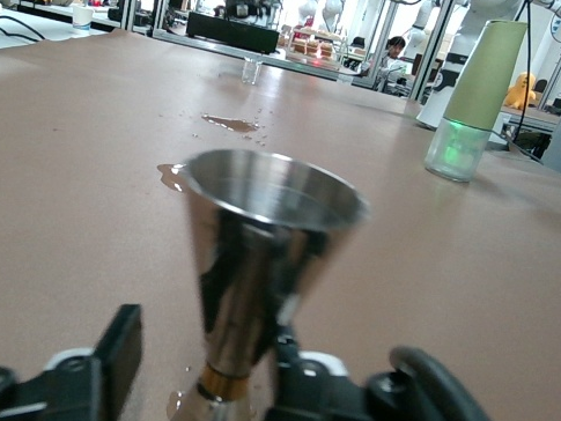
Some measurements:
How far is the jigger from the end of the gripper fingers?
=> 8.1 centimetres.
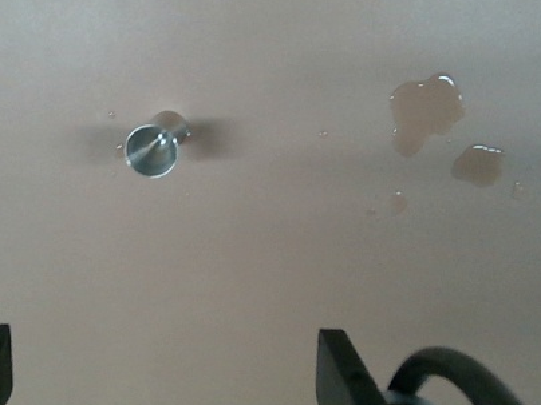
How far is the shiny metal jigger from the end of the gripper fingers?
=> 31.6 centimetres.
